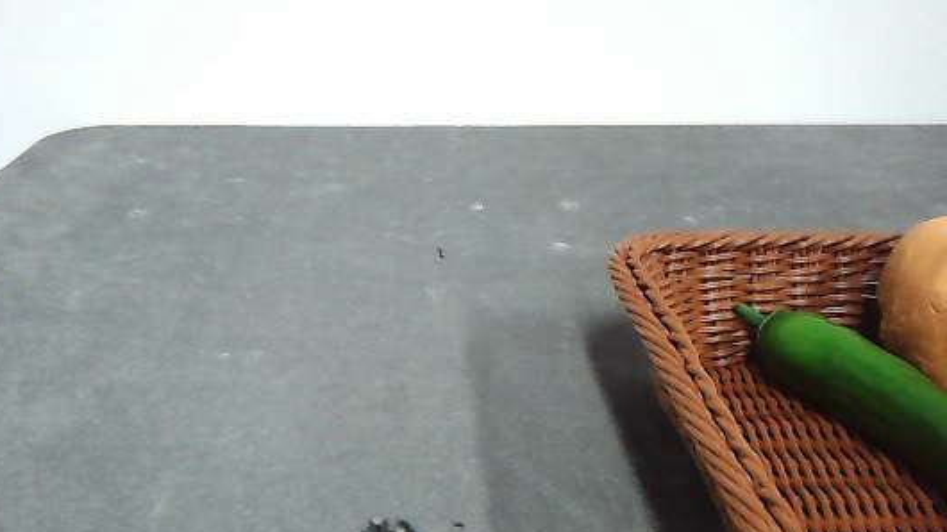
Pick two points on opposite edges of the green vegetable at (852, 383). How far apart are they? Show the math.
Actual span ≈ 3.2 cm
Edges: (831, 415), (877, 347)
Apparent span = sqrt((877 - 831)^2 + (415 - 347)^2) = 82 px
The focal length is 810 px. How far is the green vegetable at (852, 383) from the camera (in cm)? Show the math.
Depth = focal length * actual span / apparent span = 810 * 3.2 / 82 = 31.6 cm
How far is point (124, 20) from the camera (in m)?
0.673
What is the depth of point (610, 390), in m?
0.375
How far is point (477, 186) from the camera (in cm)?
60.2
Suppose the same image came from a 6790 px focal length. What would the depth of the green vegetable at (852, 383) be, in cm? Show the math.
Depth = focal length * actual span / apparent span = 6790 * 3.2 / 82 = 265.0 cm
